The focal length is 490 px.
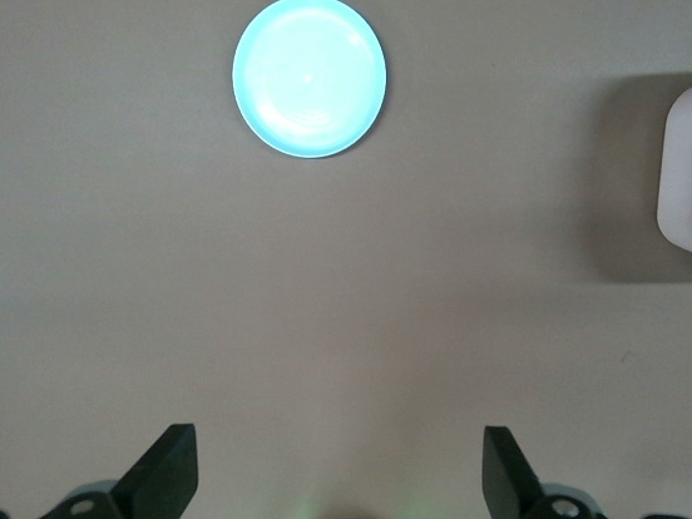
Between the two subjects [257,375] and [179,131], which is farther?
[257,375]

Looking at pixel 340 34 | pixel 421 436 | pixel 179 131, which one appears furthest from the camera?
pixel 421 436

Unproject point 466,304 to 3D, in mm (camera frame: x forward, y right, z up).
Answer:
(643, 163, -60)

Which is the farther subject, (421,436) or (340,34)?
(421,436)

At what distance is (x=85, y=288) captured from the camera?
2.266 feet

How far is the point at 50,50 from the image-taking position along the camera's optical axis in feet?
2.071

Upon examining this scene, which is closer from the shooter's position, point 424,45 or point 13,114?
point 424,45

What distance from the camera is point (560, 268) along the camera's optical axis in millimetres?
622

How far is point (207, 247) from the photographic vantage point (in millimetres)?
662

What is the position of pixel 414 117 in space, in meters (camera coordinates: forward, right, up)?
(0.604, 0.086, 0.177)

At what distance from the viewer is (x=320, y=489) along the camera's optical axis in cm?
72.0

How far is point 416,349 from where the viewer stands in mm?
662

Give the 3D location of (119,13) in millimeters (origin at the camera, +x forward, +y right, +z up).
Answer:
(614, -278, 303)

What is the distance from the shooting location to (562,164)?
597 mm

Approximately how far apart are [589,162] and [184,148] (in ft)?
1.689

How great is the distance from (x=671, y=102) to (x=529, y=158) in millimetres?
180

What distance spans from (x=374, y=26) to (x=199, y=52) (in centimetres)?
21.8

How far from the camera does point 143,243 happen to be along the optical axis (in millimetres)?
670

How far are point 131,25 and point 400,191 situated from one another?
0.391m

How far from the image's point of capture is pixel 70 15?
24.42 inches

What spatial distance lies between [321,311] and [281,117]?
0.845 ft

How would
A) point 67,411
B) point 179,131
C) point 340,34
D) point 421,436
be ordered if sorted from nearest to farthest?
point 340,34 → point 179,131 → point 421,436 → point 67,411

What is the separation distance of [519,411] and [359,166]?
0.406 meters
